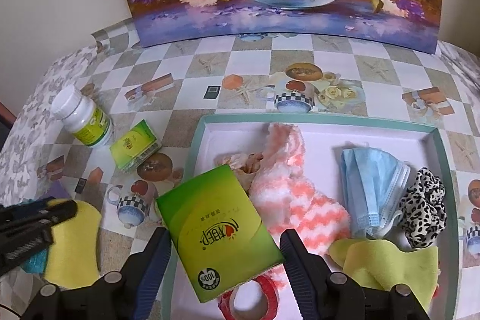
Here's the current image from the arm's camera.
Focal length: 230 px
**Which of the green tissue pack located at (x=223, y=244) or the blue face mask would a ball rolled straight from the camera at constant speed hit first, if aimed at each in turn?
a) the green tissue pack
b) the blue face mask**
a

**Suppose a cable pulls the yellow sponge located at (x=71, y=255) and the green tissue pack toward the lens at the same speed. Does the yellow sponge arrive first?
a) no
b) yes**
a

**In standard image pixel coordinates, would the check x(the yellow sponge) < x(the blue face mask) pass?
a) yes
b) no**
a

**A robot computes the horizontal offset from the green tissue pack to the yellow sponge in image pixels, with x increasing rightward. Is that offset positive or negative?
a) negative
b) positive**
a

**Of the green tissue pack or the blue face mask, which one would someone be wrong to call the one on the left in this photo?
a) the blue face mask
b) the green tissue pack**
a

